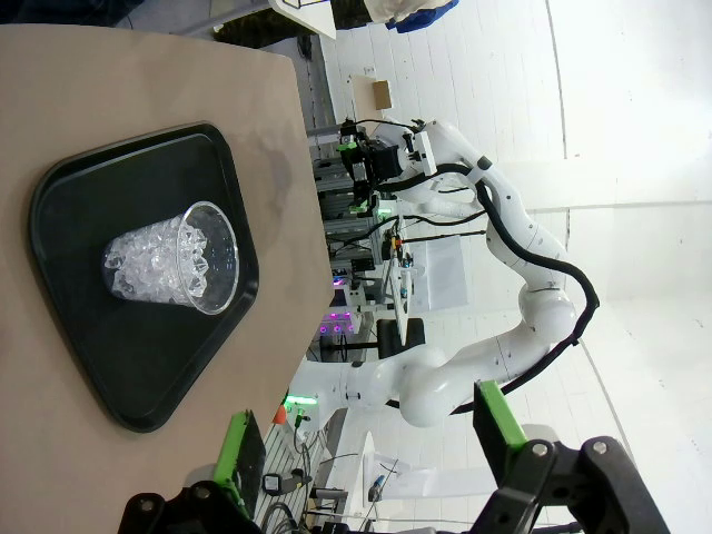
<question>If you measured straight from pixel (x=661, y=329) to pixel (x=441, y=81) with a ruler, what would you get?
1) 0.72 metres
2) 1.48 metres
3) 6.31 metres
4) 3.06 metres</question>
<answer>4</answer>
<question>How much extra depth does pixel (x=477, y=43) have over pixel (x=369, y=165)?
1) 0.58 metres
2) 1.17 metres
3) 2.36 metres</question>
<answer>3</answer>
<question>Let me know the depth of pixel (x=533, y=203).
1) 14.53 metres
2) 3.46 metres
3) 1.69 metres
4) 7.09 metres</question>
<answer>2</answer>
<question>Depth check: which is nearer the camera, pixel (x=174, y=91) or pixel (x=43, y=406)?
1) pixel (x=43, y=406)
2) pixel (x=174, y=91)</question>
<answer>1</answer>
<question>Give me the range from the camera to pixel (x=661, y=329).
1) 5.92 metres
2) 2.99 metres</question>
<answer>2</answer>
